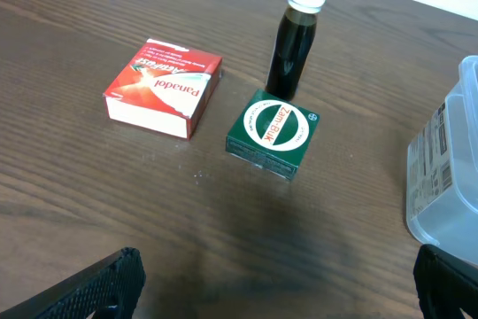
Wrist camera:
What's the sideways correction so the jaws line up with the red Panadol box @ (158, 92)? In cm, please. Left 9.2 cm.
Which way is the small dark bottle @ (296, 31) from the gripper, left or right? Right.
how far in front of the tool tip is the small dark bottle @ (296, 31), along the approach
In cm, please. 18.9 cm.
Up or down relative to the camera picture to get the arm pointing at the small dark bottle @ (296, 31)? Up.
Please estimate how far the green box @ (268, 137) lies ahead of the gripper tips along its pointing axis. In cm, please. 14.7 cm.
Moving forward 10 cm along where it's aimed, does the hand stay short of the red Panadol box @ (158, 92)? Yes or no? Yes.
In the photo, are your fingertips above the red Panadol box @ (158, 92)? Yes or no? No.
